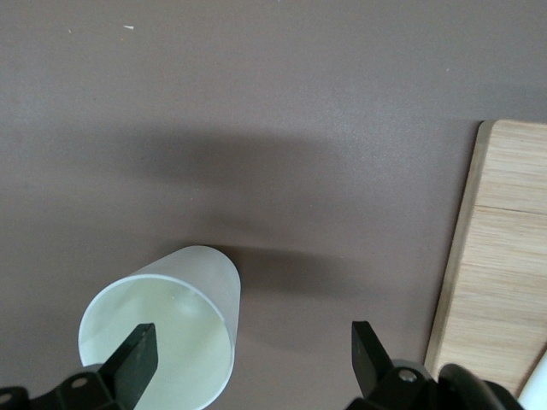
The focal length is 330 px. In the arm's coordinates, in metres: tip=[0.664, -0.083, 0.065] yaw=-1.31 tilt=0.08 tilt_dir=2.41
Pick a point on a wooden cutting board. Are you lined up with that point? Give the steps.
Wooden cutting board: pixel (491, 318)
Spot straight below the gripper: (265, 276)
Gap right in the picture ≈ 0.145 m
Gap up in the picture ≈ -0.021 m
Picture right, in the arm's axes = (cos(yaw), sin(yaw)) = (cos(-1.31), sin(-1.31)) = (0.258, -0.966)
Picture up, in the arm's axes = (-sin(yaw), cos(yaw)) = (0.966, 0.258)
Move = gap right × picture right + gap up × picture up = 0.145 × (0.258, -0.966) + (-0.021) × (0.966, 0.258) = (0.017, -0.145) m
Goal = tip + move = (0.664, -0.083) + (0.017, -0.145) = (0.681, -0.228) m
Distance to move = √(0.017² + (-0.145)²) = 0.146 m
Lined up (within 0.02 m)? 0.146 ≥ 0.02, so no
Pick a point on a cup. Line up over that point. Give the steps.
Cup: pixel (197, 356)
Spot straight below the gripper: (265, 276)
Gap right in the picture ≈ -0.036 m
Gap up in the picture ≈ -0.032 m
Picture right, in the arm's axes = (cos(yaw), sin(yaw)) = (cos(-1.31), sin(-1.31)) = (0.258, -0.966)
Picture up, in the arm's axes = (-sin(yaw), cos(yaw)) = (0.966, 0.258)
Move = gap right × picture right + gap up × picture up = -0.036 × (0.258, -0.966) + (-0.032) × (0.966, 0.258) = (-0.040, 0.027) m
Goal = tip + move = (0.664, -0.083) + (-0.040, 0.027) = (0.624, -0.056) m
Distance to move = √((-0.040)² + 0.027²) = 0.048 m
Lined up before moving (within 0.02 m)? 0.048 ≥ 0.02, so no
